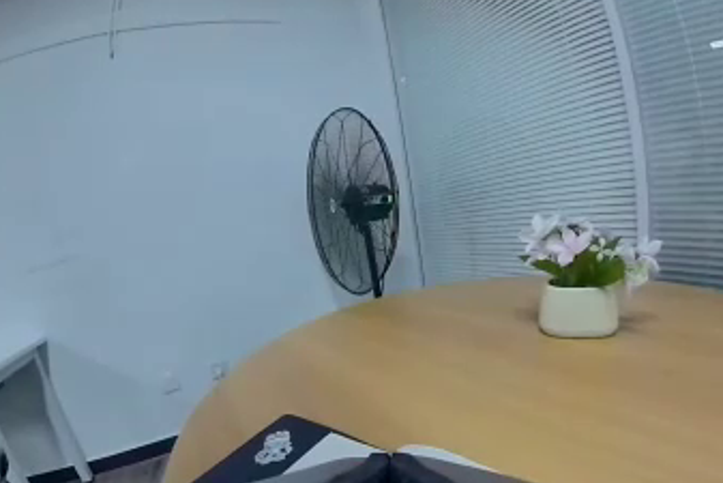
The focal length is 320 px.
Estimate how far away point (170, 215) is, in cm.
134.9
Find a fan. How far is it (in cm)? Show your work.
Pixel: (352, 189)
Endpoints: (307, 202), (395, 202)
Apparent span = 395 - 307 = 88 px
Real span ≈ 39.0 cm
Distance from the camera = focal length · real span / apparent span = 320 · 39.0 / 88 = 141.8 cm
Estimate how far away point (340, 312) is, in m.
0.813
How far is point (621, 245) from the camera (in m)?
0.393
